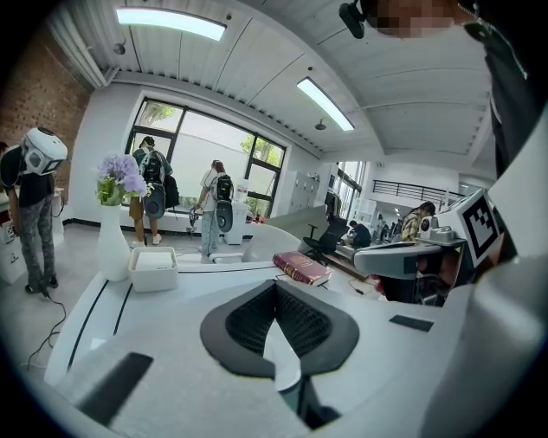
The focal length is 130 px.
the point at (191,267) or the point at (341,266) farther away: the point at (341,266)
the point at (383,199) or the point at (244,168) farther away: the point at (383,199)
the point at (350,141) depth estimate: 2.68 m
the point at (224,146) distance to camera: 2.61 m
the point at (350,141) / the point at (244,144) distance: 2.59 m
